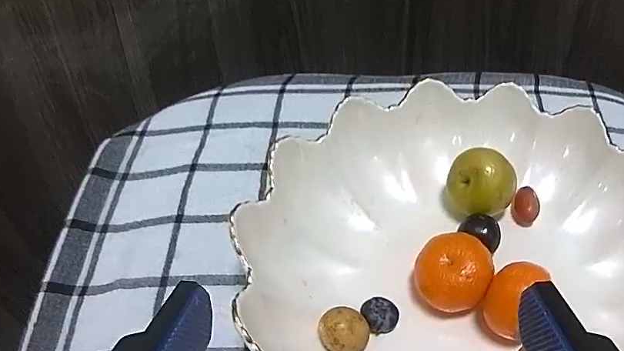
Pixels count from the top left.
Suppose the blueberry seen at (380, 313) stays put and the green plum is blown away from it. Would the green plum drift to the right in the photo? Yes.
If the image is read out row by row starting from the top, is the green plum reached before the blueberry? Yes.
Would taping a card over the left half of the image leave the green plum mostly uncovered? Yes.
